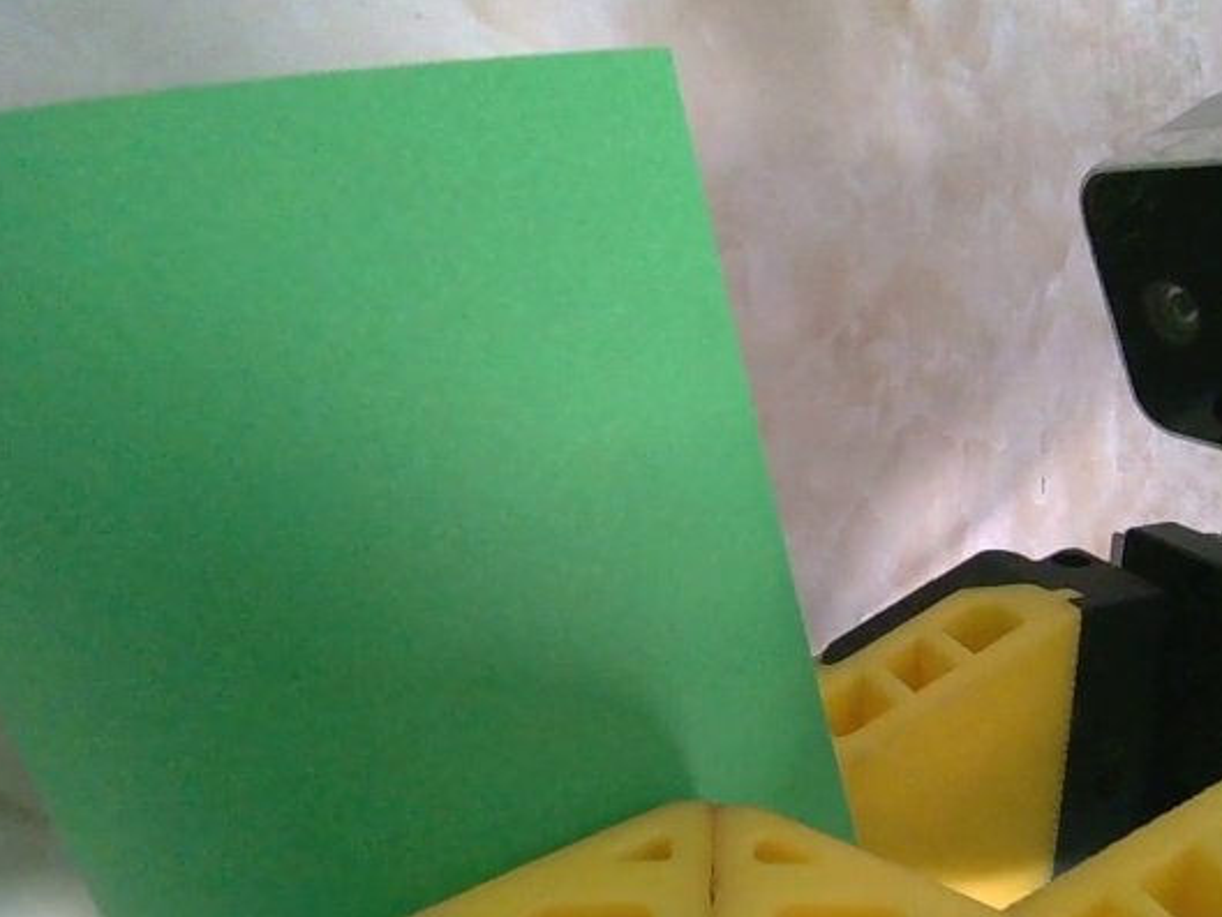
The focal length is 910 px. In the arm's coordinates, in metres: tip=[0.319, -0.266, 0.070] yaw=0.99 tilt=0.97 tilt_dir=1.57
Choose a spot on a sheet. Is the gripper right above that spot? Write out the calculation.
Sheet: at (375, 467)
Going straight down, the gripper lands at: (411, 762)
Error right in the image ≈ -0.032 m
Error up in the image ≈ 0.038 m
Image right, in the arm's axes = (cos(yaw), sin(yaw)) = (cos(0.99), sin(0.99)) = (0.549, 0.836)
Image up, in the arm's axes = (-sin(yaw), cos(yaw)) = (-0.836, 0.549)
Move = error right × image right + error up × image up = -0.032 × (0.549, 0.836) + 0.038 × (-0.836, 0.549) = (-0.049, -0.006) m
New position = tip + move = (0.319, -0.266) + (-0.049, -0.006) = (0.270, -0.272) m
Length of the move = √((-0.049)² + (-0.006)²) = 0.049 m
Lined up (within 0.02 m)? 0.049 ≥ 0.02, so no
